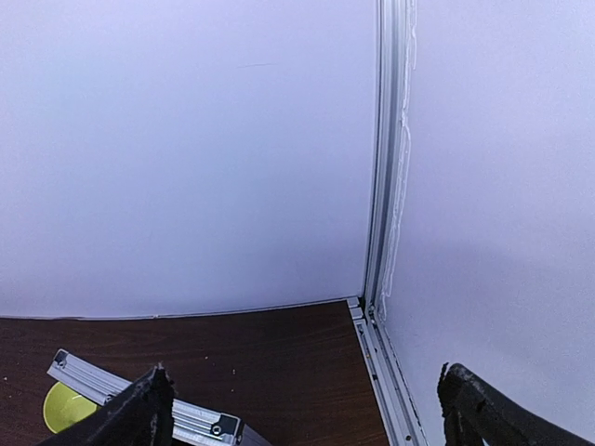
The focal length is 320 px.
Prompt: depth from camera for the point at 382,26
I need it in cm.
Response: 33.5 centimetres.

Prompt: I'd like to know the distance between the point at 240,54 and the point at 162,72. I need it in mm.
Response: 101 millimetres.

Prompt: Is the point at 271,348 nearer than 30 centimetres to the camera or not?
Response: No.

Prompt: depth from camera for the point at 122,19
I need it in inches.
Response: 11.4 inches.

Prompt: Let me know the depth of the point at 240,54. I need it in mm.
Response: 341 millimetres.

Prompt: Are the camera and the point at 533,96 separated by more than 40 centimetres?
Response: No.

